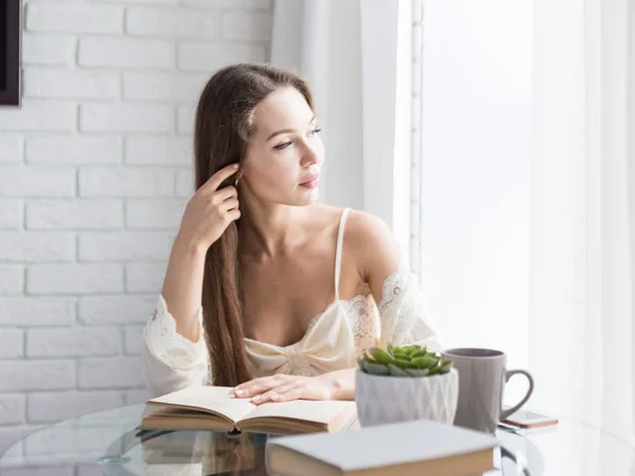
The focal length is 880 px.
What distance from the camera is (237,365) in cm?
162

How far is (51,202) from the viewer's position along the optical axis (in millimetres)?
2440

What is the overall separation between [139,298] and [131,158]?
1.30ft

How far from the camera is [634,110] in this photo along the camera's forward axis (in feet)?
3.53

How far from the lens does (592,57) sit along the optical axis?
3.84 ft

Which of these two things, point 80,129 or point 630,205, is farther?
point 80,129

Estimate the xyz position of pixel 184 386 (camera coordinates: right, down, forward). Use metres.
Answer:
(-0.24, 0.27, 1.59)

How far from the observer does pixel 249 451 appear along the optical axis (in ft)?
3.53

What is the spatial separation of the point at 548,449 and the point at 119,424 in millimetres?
617

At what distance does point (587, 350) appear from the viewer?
3.84 feet

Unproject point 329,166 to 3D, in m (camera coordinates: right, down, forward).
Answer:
(0.03, -0.19, 2.30)

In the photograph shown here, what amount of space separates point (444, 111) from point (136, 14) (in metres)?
0.99

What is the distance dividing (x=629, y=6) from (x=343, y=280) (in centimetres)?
83

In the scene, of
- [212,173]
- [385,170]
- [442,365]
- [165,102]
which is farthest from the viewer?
[165,102]

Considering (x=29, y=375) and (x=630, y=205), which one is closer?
(x=630, y=205)

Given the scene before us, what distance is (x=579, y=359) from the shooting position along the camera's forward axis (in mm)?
1215

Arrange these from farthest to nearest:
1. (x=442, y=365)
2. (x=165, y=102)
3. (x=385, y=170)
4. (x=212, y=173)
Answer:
(x=165, y=102), (x=385, y=170), (x=212, y=173), (x=442, y=365)

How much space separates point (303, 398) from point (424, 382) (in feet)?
1.19

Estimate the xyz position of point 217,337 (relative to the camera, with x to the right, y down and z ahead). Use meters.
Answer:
(-0.19, 0.19, 1.65)

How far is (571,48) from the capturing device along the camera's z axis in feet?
4.12

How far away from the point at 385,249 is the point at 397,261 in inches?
1.3

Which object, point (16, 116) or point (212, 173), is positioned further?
point (16, 116)

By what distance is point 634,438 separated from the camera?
1102 mm
